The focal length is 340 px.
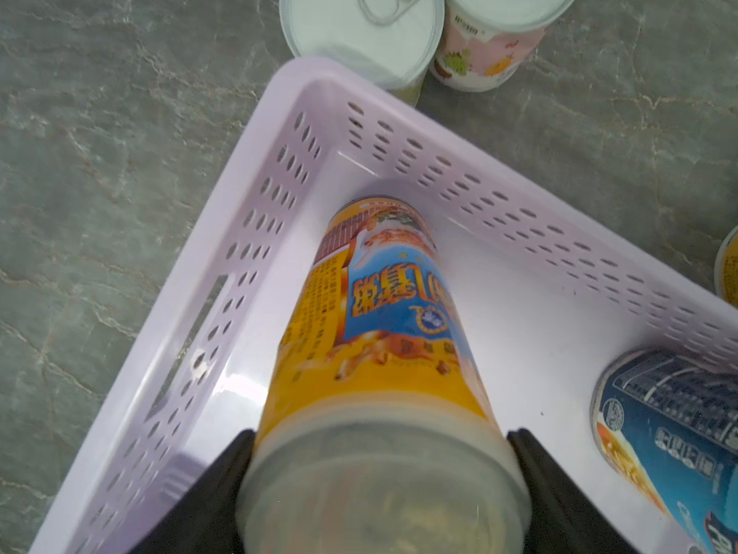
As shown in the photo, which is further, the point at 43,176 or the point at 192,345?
the point at 43,176

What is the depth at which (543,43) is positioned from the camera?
0.21 metres

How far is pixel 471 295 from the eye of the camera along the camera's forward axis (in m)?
0.22

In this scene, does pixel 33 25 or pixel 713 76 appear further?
pixel 713 76

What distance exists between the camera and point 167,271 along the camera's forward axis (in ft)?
0.69

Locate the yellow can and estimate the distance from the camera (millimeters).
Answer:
[380,304], 91 millimeters

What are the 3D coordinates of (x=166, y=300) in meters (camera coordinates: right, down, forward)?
(-0.072, 0.008, 0.126)

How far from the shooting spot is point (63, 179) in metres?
0.20

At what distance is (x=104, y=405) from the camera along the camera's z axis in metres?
0.13

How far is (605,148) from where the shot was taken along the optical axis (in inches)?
8.60

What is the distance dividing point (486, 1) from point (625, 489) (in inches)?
11.36

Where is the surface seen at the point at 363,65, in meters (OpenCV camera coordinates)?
(-0.002, -0.089, 0.150)

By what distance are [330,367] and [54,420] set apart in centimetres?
23.4

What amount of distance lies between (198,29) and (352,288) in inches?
7.89

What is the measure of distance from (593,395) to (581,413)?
0.01 metres

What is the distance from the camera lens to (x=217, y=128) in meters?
0.21

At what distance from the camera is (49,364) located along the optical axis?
0.21m

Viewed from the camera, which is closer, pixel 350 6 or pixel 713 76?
pixel 350 6
